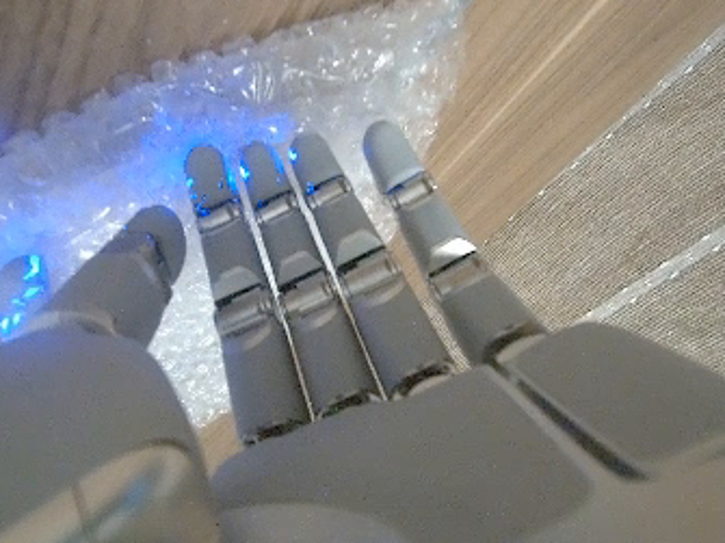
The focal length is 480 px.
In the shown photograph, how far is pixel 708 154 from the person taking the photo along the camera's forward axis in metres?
0.378

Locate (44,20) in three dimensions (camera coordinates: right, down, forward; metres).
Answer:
(-0.072, -0.052, 0.102)

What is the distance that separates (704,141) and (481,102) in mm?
226

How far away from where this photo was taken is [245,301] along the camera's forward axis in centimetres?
10.8

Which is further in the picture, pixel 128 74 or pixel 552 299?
pixel 552 299

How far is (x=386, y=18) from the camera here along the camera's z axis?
0.157m

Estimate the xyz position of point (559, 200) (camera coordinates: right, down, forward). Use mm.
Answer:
(160, -53, 426)

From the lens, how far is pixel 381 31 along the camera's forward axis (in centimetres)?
15.8

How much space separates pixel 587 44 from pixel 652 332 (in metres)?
0.220

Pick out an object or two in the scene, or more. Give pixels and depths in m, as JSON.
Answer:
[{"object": "wrap", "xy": [269, 83], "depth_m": 0.147}]

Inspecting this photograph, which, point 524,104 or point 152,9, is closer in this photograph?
point 152,9

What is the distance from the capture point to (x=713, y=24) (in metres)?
0.359

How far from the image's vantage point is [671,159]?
388 millimetres

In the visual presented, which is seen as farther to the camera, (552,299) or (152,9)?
(552,299)

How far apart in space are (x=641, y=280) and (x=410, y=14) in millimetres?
317

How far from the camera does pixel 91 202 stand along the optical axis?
13.2 cm

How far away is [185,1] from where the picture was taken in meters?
0.119

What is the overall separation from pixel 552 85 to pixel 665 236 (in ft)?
0.577
